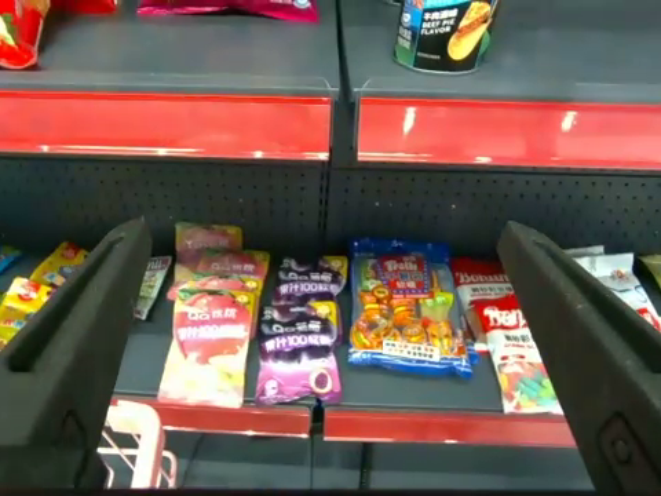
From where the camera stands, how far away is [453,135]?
0.949 ft

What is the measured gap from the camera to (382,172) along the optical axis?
2.212 ft

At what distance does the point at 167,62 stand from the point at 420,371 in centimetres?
47.2

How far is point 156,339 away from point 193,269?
128 millimetres

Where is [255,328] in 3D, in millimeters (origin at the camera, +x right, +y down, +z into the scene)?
(-108, 116, 631)

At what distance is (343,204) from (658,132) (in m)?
0.458

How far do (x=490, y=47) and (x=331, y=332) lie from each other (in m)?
0.407

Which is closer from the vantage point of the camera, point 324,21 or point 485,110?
point 485,110

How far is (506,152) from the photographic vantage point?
0.968ft

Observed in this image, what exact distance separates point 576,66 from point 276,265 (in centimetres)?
51.2

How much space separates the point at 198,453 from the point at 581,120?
0.876 metres

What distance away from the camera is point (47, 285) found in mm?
662

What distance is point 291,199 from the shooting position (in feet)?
2.297

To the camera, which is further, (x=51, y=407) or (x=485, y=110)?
(x=485, y=110)

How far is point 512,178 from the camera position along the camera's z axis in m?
0.691

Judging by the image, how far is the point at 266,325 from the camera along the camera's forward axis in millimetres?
634

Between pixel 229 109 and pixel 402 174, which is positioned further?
pixel 402 174

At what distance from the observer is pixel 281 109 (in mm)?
280

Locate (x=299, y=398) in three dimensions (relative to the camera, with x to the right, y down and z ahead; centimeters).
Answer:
(-3.9, 19.1, 55.8)

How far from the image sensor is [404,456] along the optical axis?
92.2 centimetres

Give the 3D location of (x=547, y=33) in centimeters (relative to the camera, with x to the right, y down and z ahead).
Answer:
(17.6, -17.4, 37.9)

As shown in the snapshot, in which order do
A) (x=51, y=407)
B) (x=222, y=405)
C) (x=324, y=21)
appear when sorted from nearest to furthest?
(x=51, y=407) → (x=324, y=21) → (x=222, y=405)

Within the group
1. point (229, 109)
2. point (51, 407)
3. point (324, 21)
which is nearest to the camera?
point (51, 407)
